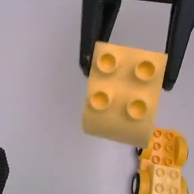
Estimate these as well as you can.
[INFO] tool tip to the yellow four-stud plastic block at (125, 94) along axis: 1.2 cm.
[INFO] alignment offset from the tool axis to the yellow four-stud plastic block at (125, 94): 0.5 cm right, 2.6 cm up.
